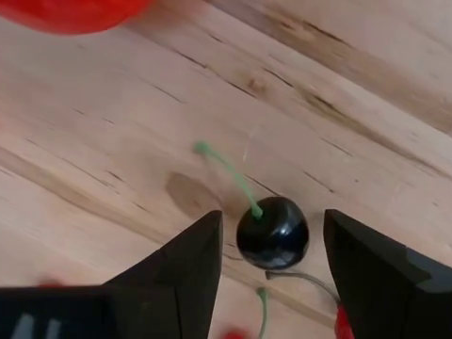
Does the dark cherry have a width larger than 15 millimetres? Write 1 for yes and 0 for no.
1
